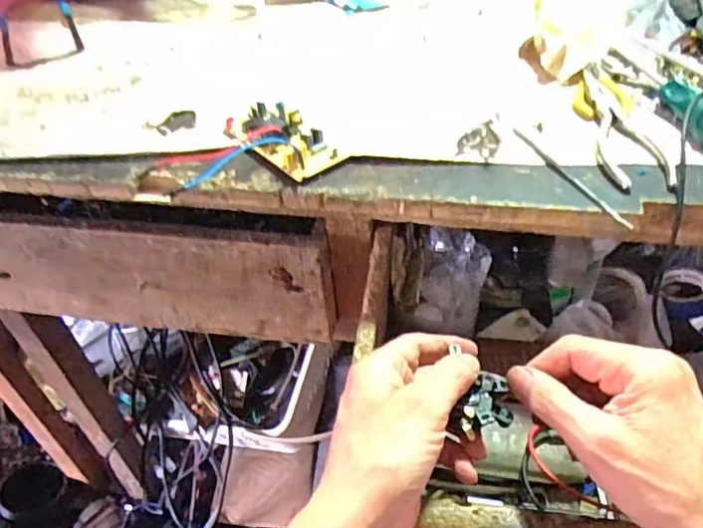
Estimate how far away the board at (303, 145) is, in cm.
44.0
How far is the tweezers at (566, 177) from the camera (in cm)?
40.1
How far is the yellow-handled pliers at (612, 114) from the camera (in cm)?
43.5
